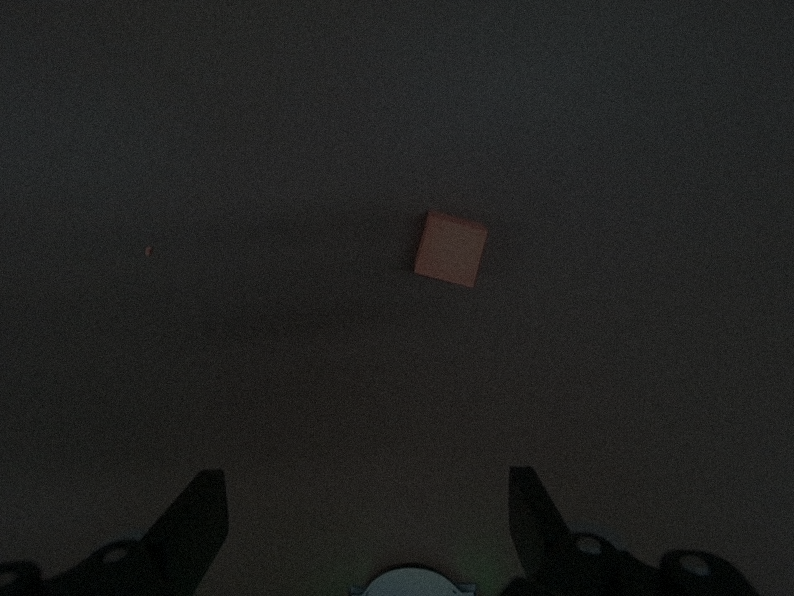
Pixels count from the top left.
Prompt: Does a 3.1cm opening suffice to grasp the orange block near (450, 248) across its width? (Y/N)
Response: N

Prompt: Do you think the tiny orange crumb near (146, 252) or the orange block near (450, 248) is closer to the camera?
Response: the orange block

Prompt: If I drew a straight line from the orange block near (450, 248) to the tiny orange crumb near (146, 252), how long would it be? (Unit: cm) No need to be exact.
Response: about 35cm

